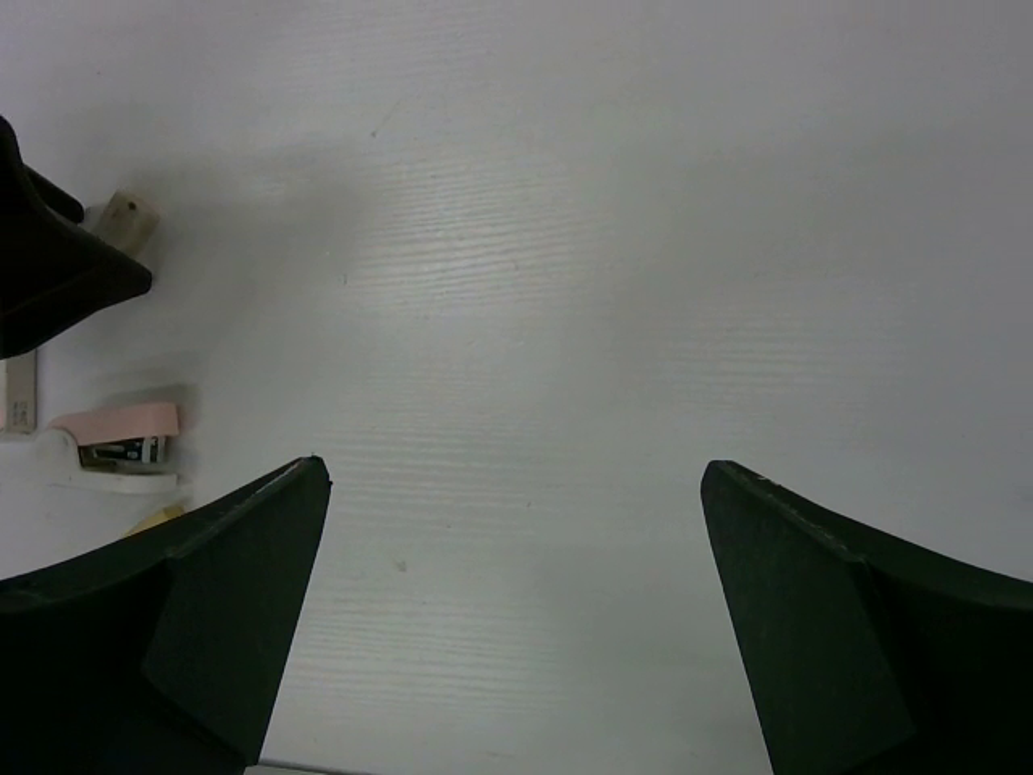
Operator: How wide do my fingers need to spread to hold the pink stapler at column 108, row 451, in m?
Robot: My estimate is 0.036 m.
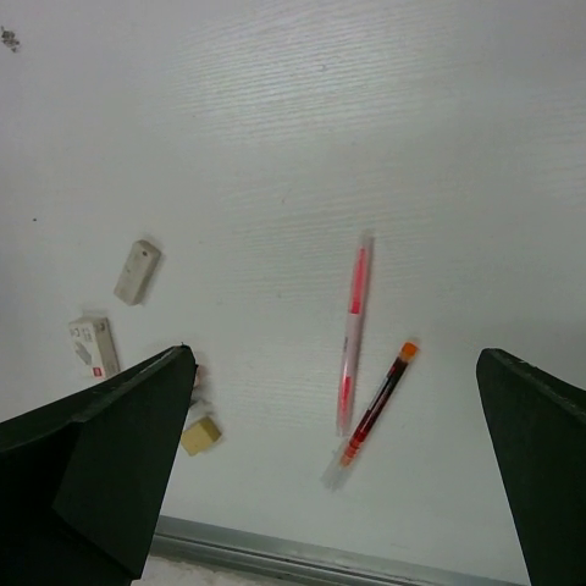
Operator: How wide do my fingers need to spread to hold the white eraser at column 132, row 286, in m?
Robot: My estimate is 0.025 m.
